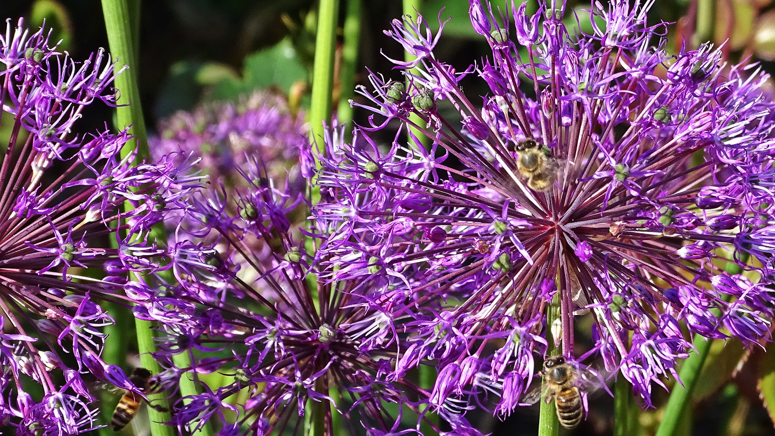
What's the camera's distance to the flying bee located at x=565, y=388? Give it in millimetres.

approximately 251 millimeters

Jaw opening for the flying bee located at x=565, y=388? Give it in millimetres.

approximately 16 millimeters

